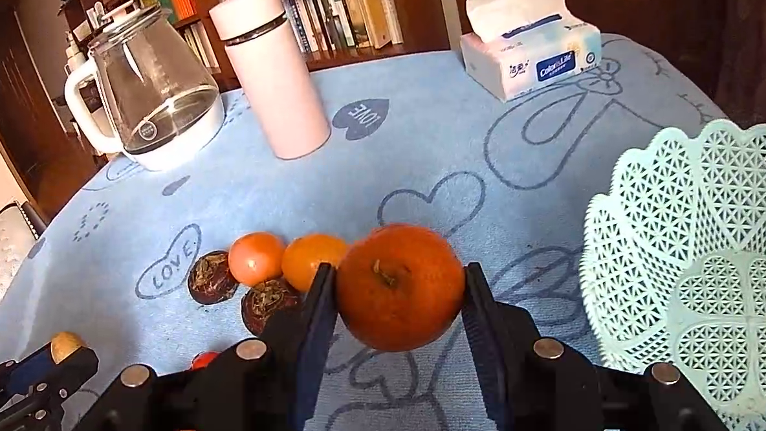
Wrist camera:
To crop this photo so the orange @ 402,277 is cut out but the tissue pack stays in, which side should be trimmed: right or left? Left.
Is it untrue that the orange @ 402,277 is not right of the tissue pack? No.
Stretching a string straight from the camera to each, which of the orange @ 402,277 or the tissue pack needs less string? The orange.
